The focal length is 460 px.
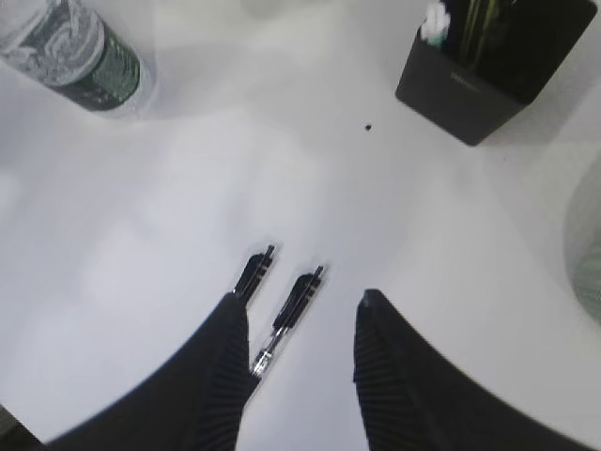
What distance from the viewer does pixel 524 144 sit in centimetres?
34.9

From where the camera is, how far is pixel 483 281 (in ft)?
1.11

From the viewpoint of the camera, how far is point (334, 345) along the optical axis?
0.34 metres

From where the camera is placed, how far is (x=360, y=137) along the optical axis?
14.18 inches

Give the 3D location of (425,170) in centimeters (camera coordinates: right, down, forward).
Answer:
(9.4, -2.8, 35.3)

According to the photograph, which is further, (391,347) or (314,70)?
(314,70)

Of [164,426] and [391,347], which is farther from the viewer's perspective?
[391,347]

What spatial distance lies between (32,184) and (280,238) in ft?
0.68

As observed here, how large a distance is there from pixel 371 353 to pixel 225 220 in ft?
0.90

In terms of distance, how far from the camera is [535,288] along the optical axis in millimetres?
335

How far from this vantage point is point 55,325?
361 mm

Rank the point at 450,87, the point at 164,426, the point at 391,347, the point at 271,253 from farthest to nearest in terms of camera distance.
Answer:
the point at 271,253 > the point at 450,87 > the point at 391,347 > the point at 164,426

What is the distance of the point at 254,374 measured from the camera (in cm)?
33.7

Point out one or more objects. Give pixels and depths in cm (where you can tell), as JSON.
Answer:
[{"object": "black pen holder", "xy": [470, 90], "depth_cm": 27.3}, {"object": "water bottle", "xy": [79, 51]}]

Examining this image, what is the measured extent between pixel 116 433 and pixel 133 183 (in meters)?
0.33

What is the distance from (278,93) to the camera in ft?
1.22

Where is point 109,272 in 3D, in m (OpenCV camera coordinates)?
(-0.151, 0.050, 0.362)

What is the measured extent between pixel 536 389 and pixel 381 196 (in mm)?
173
